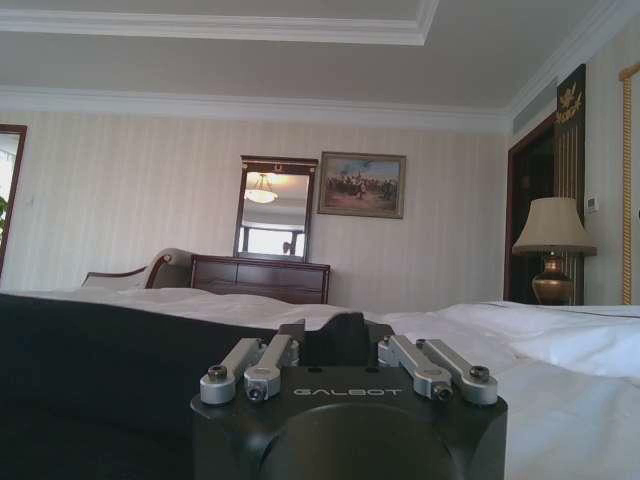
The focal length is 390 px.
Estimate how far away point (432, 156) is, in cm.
372.0
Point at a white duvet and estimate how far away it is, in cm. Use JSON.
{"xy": [554, 384], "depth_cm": 37.5}
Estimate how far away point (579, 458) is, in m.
0.25
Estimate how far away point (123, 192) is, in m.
3.87
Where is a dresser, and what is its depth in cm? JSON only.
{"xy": [292, 282], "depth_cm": 316.9}
